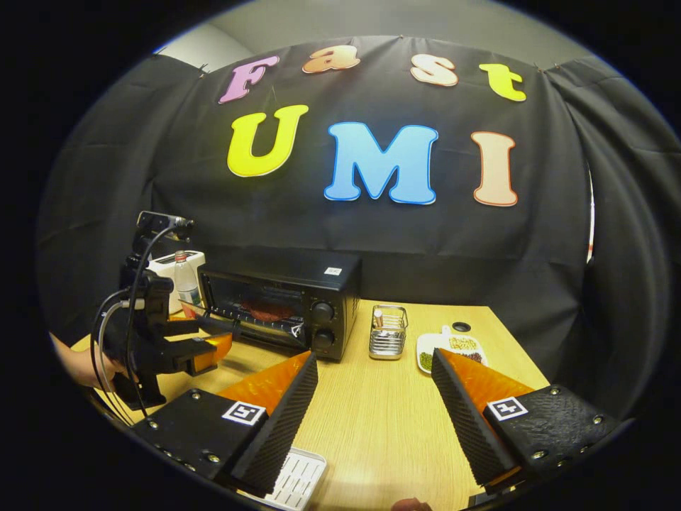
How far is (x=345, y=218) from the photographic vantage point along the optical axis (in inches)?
26.89

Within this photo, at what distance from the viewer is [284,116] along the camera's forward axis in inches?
25.67

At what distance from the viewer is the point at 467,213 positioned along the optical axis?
1.929ft

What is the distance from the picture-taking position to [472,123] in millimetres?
522

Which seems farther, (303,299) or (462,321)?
(462,321)

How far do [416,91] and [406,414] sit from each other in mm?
965

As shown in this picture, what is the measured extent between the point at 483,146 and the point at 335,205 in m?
0.525

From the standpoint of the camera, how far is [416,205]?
0.624m

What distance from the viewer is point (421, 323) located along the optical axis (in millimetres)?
538

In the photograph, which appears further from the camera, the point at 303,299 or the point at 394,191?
the point at 394,191

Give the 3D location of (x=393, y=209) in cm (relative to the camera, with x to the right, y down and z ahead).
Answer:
(15.3, -15.7, 64.3)

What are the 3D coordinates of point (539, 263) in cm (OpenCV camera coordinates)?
(64.1, 2.6, 52.8)

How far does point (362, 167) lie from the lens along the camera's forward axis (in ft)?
2.093

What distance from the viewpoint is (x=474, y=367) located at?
0.097 meters

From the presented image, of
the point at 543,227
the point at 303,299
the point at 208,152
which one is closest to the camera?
the point at 303,299

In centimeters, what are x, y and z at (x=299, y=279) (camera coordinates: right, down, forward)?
(-7.2, 4.7, 38.2)

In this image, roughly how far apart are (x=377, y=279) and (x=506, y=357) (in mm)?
454

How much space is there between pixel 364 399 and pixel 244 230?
2.335 feet

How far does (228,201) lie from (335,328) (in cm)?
67.9

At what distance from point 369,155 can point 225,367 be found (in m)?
0.721

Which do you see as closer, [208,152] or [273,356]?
[273,356]

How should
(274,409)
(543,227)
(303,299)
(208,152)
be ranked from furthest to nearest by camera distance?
(208,152), (543,227), (303,299), (274,409)

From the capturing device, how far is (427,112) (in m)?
0.554
